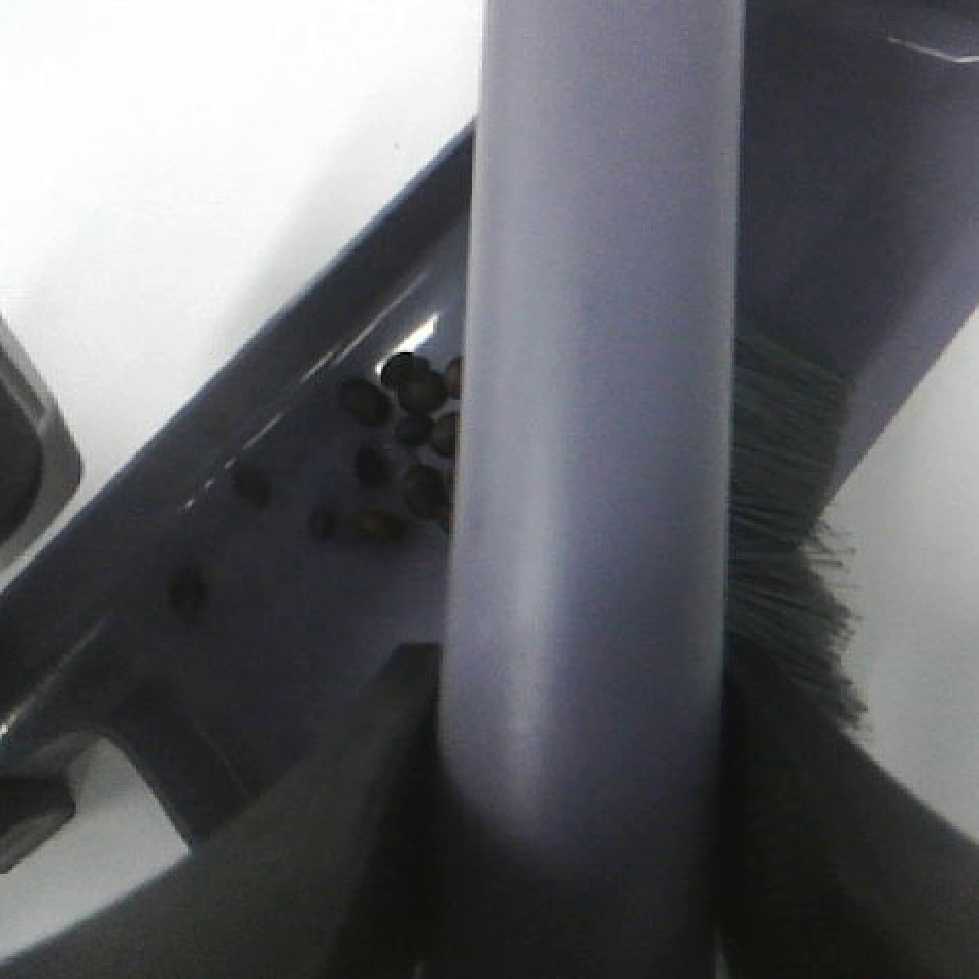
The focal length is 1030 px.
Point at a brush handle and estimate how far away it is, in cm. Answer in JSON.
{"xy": [580, 691], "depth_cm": 9.7}
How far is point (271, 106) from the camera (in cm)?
23.4
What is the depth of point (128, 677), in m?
0.223
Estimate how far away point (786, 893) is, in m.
0.088
